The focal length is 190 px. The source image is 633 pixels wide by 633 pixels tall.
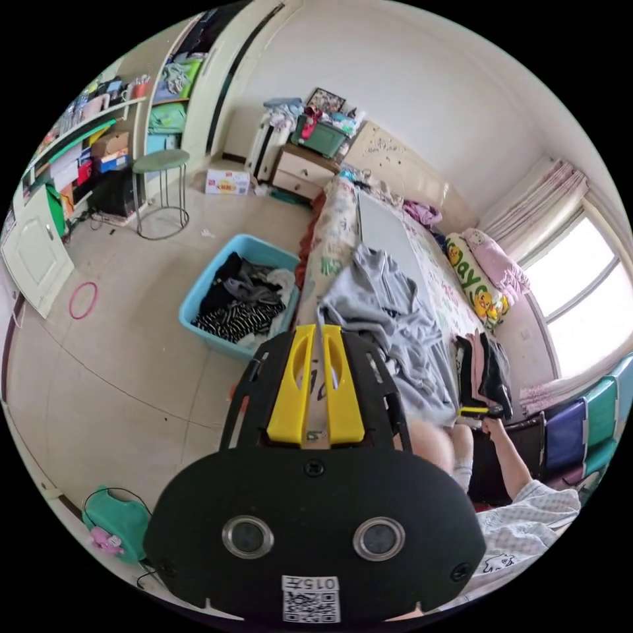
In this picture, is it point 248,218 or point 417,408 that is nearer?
point 417,408

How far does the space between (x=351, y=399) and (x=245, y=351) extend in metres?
0.60

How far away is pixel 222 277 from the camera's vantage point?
75.1cm

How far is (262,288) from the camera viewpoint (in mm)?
875

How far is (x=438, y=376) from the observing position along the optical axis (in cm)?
63.4

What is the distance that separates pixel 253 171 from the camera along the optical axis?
4.698ft

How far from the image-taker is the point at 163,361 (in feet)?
2.22

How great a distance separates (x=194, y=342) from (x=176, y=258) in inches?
22.79

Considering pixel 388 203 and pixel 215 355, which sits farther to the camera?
pixel 388 203

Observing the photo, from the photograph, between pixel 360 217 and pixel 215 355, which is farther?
pixel 360 217

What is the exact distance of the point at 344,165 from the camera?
1463 mm

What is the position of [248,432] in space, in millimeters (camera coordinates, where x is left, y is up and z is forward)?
(26, -41, 60)

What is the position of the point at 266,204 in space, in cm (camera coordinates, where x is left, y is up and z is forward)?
(48.1, 109.6, 147.6)

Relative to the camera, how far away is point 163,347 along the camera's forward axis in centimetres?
70.1

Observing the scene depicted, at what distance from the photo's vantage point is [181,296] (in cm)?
83.7

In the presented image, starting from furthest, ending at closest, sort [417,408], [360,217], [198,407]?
[360,217] → [198,407] → [417,408]

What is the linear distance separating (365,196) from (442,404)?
1.57m

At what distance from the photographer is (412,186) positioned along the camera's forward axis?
5.566 ft

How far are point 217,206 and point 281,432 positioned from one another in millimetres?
1742

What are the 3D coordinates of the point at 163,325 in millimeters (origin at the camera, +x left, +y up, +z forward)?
(777, -11, 738)

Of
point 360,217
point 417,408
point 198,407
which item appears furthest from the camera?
point 360,217

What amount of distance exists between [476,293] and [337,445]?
190.8 centimetres

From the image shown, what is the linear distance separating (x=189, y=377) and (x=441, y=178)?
3.03m
